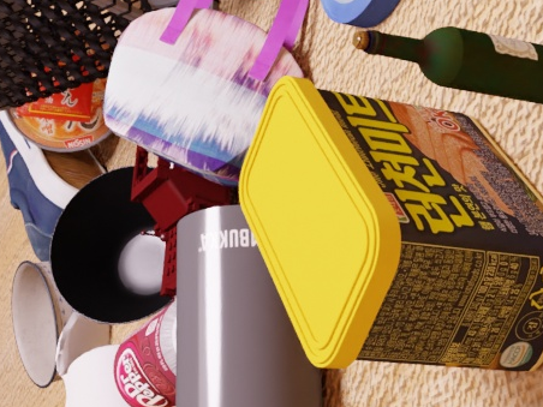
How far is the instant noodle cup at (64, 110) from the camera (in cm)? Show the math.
Endpoints: (7, 114), (104, 79)
Actual size ≈ 10.5 cm
Size in pixels = √((104 − 7)² + (114 − 79)²) = 103 px
Focal length ≈ 1100 px
Distance = focal length × actual size ÷ size in pixels = 1100 × 10.5 ÷ 103 = 112.1 cm
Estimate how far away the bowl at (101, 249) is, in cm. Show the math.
Endpoints: (112, 170), (111, 323)
Actual size ≈ 11.8 cm
Size in pixels = √((112 − 111)² + (323 − 170)²) = 153 px
Distance = focal length × actual size ÷ size in pixels = 1100 × 11.8 ÷ 153 = 84.8 cm
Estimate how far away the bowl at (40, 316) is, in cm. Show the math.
Endpoints: (30, 260), (44, 387)
Actual size ≈ 11.9 cm
Size in pixels = √((44 − 30)² + (387 − 260)²) = 128 px
Distance = focal length × actual size ÷ size in pixels = 1100 × 11.9 ÷ 128 = 102.3 cm
